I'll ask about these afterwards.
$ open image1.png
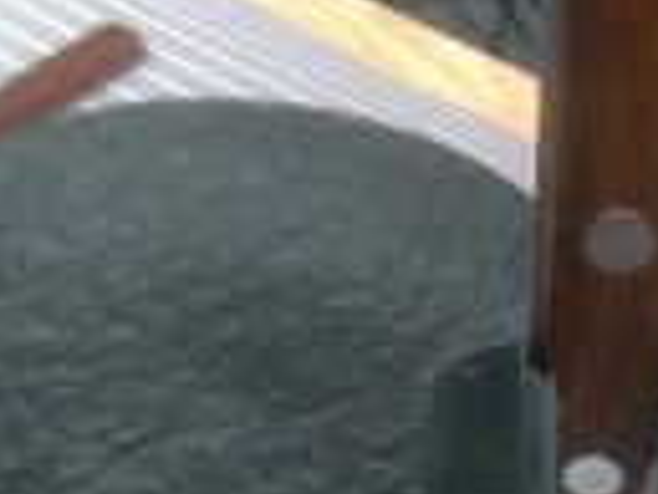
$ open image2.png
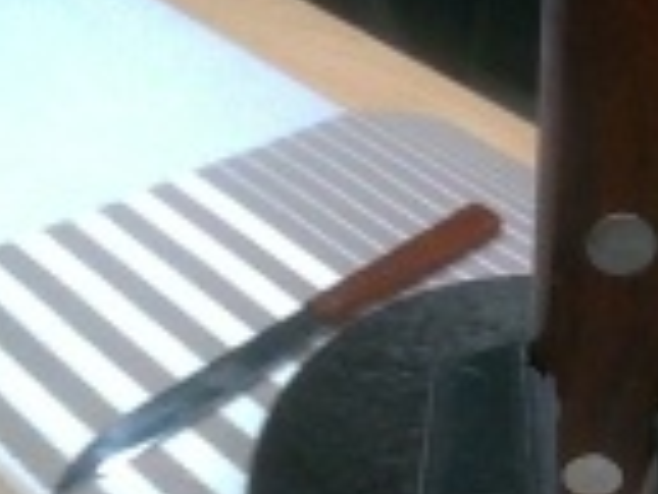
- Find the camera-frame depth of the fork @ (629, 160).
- By my estimate, the fork @ (629, 160) is 8.3 centimeters from the camera.
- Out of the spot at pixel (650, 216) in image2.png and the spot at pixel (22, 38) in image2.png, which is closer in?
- Between the spot at pixel (650, 216) in image2.png and the spot at pixel (22, 38) in image2.png, the one more in the foreground is the spot at pixel (650, 216) in image2.png.
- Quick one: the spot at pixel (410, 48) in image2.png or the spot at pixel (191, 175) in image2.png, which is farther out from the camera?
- Between the spot at pixel (191, 175) in image2.png and the spot at pixel (410, 48) in image2.png, the object deeper in the scene is the spot at pixel (410, 48) in image2.png.
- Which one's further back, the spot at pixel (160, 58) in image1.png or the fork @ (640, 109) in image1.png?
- Measured from the camera, the farther of the spot at pixel (160, 58) in image1.png and the fork @ (640, 109) in image1.png is the spot at pixel (160, 58) in image1.png.
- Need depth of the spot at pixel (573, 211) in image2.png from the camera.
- From the lens, the spot at pixel (573, 211) in image2.png is about 8.7 centimeters away.
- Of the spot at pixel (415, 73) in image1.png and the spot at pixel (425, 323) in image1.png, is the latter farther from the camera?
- No
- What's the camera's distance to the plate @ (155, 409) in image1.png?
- From where the picture was taken, the plate @ (155, 409) in image1.png is about 27.7 centimeters away.
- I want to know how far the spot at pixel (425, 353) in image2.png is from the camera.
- Relative to the camera, the spot at pixel (425, 353) in image2.png sits at a depth of 35.3 centimeters.
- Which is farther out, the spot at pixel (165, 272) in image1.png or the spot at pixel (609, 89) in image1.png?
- Measured from the camera, the farther of the spot at pixel (165, 272) in image1.png and the spot at pixel (609, 89) in image1.png is the spot at pixel (165, 272) in image1.png.
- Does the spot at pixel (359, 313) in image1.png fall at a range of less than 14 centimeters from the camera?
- No
